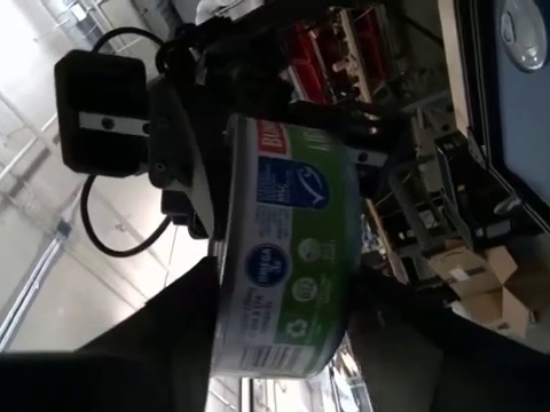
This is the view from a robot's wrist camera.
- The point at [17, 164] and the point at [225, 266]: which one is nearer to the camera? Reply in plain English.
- the point at [225, 266]
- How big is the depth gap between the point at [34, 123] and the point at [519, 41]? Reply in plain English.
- 7 ft.
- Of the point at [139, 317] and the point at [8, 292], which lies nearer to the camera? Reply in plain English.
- the point at [139, 317]
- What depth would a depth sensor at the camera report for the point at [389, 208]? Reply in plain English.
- That's 13 ft.
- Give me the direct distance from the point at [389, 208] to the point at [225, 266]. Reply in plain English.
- ~14 ft
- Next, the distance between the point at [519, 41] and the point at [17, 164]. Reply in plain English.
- Straight line: 9 ft.
